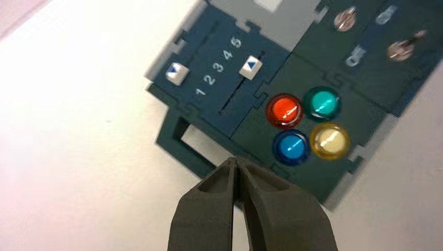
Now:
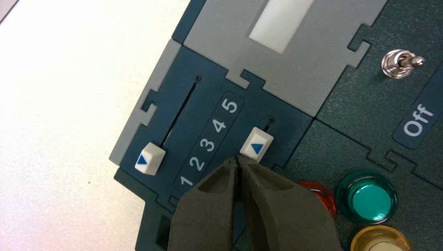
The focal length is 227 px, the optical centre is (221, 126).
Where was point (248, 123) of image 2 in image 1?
[248, 54]
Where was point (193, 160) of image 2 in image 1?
[207, 77]
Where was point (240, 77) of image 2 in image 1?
[245, 24]
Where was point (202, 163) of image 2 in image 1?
[214, 79]
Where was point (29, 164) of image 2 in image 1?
[64, 103]
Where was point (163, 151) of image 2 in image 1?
[188, 69]
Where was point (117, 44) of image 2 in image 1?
[153, 15]
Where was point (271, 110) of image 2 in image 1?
[264, 46]
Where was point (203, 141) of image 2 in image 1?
[216, 65]
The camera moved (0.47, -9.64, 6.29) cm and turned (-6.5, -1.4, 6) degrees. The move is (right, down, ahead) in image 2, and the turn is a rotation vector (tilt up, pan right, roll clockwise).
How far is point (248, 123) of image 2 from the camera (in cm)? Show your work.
Same point in image 1: (248, 54)
Lens distortion: small
Without the rotation = (248, 54) rotated by (6.5, 1.4, -6) degrees = (246, 21)
Shift in y = 21 - 123 = -102 px
Pixels from centre = 21 - 126 = -105 px
Depth = (focal length * move down - pixels from centre * move ahead) / shift = (227 * (-9.64) - (-105) * 6.29) / (-102) = (-2188.28 - (-660.45)) / (-102) = -1527.83 / (-102) = 15.0 cm
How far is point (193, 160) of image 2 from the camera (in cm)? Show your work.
Same point in image 1: (207, 77)
Lens distortion: small
Without the rotation = (207, 77) rotated by (6.5, 1.4, -6) degrees = (206, 51)
Shift in y = 51 - 160 = -109 px
Pixels from centre = 51 - 126 = -75 px
Depth = (focal length * move down - pixels from centre * move ahead) / shift = (227 * (-9.64) - (-75) * 6.29) / (-109) = (-2188.28 - (-471.75)) / (-109) = -1716.53 / (-109) = 15.7 cm
